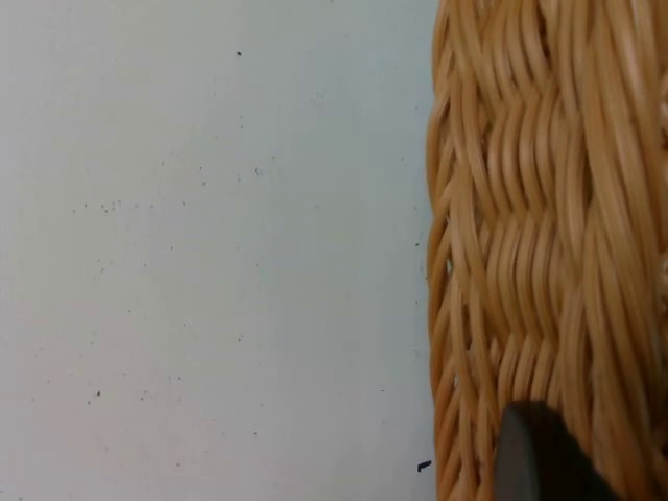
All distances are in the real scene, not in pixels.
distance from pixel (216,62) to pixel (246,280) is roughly 3.3 inches
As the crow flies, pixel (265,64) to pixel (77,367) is 5.1 inches.
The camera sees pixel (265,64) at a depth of 9.6 inches.
